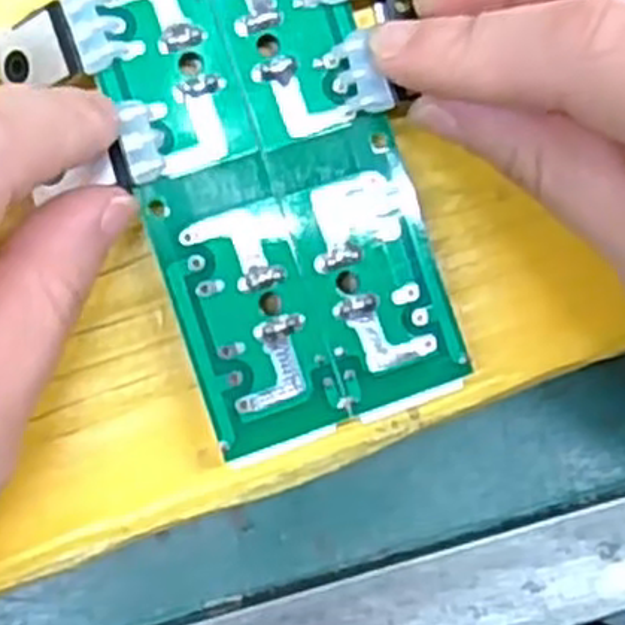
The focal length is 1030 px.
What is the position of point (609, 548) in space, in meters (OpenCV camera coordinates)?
(0.067, 0.053, 0.240)

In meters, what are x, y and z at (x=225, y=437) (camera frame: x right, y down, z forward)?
(-0.017, 0.025, 0.203)

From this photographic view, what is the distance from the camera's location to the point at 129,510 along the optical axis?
0.213 meters

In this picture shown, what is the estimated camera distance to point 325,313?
0.207m

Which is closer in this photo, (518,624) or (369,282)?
(369,282)

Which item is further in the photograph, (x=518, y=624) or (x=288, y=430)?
(x=518, y=624)

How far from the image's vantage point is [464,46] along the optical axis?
180 mm

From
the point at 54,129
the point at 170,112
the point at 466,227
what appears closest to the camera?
the point at 54,129

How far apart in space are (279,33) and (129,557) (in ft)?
0.386

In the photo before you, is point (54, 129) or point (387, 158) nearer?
point (54, 129)

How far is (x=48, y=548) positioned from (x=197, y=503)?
0.032m

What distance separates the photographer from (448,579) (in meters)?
0.234

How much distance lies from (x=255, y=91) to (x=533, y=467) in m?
0.106

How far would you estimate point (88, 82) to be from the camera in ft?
0.646

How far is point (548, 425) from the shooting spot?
24.1 centimetres

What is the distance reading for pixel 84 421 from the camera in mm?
211

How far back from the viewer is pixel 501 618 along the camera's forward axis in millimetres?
235

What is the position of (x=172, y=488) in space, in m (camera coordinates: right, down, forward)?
(-0.029, 0.036, 0.214)

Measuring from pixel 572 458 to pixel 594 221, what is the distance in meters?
0.070

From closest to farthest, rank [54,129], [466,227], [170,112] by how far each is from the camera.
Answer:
1. [54,129]
2. [170,112]
3. [466,227]

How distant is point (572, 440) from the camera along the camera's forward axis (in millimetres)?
241

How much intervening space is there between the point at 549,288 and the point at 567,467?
0.043m

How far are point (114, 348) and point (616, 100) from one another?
0.109 m
